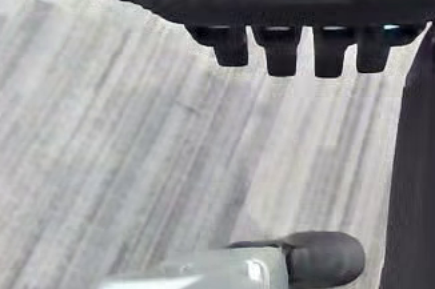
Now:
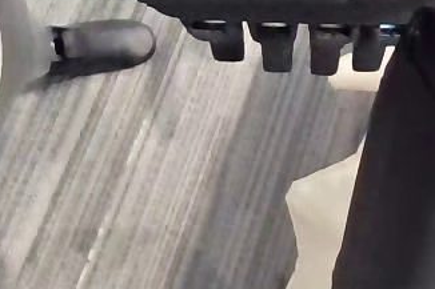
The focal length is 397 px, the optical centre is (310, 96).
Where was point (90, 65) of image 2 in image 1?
[313, 284]
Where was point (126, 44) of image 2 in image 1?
[345, 260]
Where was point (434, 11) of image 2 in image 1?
on the gripper
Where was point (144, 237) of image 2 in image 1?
out of view
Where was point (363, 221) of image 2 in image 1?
on the gripper
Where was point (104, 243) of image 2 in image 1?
out of view
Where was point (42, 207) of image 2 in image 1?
out of view
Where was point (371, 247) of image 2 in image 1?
on the gripper
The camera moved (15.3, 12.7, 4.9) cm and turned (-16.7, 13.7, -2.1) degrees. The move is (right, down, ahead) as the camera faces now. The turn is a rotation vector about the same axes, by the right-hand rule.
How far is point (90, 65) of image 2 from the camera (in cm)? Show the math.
In image 1: (313, 284)
Lens distortion: small
With the camera's turn undone = (313, 284) rotated by (16.7, -13.7, 2.1) degrees = (215, 157)
Disparity in x = 215 − 90 = 125 px
Pixels from centre = 215 − 310 = -95 px
Depth = (focal length × move right − pixels from centre × move ahead) / disparity = (397 × 15.3 − (-95) × 4.9) / 125 = (6074.1 − (-465.5)) / 125 = 6539.6 / 125 = 52.3 cm
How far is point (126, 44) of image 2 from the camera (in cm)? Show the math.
In image 1: (345, 260)
Lens distortion: small
With the camera's turn undone = (345, 260) rotated by (16.7, -13.7, 2.1) degrees = (246, 136)
Disparity in x = 246 − 126 = 120 px
Pixels from centre = 246 − 310 = -64 px
Depth = (focal length × move right − pixels from centre × move ahead) / disparity = (397 × 15.3 − (-64) × 4.9) / 120 = (6074.1 − (-313.6)) / 120 = 6387.7 / 120 = 53.2 cm
